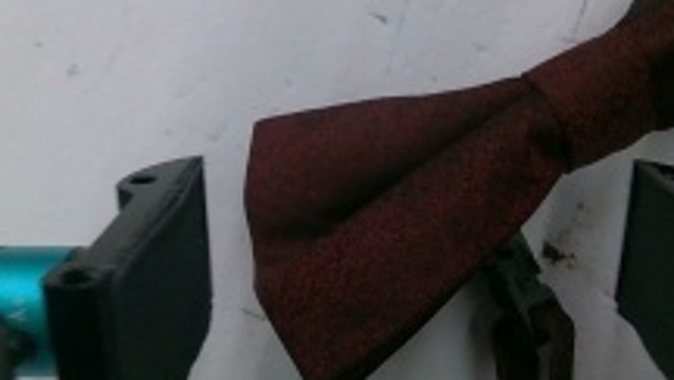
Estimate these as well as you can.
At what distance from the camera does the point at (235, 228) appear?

5.4 inches

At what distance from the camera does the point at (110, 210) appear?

5.6 inches

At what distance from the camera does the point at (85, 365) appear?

2.8 inches

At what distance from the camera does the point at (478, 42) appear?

5.3 inches

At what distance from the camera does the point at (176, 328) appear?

3.6 inches

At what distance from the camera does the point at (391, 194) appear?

4.1 inches

